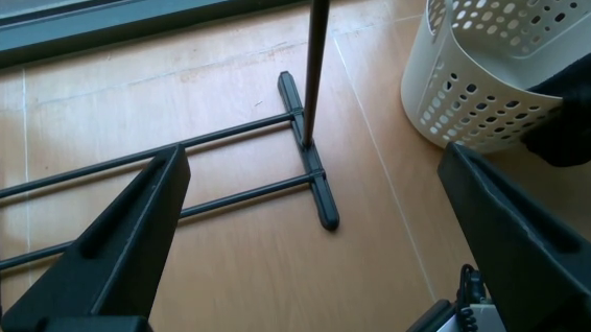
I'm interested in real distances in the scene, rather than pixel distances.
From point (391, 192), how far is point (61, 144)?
31.60 inches

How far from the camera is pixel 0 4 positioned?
849 mm

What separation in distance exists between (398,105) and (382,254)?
1.232 ft

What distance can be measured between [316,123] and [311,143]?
88 mm

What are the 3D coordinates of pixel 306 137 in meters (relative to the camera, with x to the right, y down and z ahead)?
(0.024, -0.063, 0.747)

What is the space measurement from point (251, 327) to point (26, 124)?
2.460 ft

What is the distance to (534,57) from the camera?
2.644 feet

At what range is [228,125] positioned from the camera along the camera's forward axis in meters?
0.834

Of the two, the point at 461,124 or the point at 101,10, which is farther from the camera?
the point at 101,10

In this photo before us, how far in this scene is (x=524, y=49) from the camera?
2.667 ft

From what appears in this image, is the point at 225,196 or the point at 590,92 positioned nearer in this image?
the point at 590,92

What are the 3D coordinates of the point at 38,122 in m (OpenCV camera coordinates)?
(-0.650, -0.109, 0.844)

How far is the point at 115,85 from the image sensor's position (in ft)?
2.893

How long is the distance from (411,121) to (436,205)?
21.0 cm

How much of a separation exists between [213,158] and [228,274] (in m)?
0.268

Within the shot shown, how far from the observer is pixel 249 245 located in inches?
28.42

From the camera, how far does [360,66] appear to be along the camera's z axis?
90.6cm

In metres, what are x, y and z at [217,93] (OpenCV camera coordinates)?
(-0.199, -0.186, 0.869)

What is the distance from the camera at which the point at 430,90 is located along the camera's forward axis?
685mm

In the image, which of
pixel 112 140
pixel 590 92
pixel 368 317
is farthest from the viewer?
pixel 112 140

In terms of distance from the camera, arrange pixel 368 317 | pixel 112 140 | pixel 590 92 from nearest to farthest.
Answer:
pixel 590 92 < pixel 368 317 < pixel 112 140

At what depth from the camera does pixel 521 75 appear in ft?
2.738
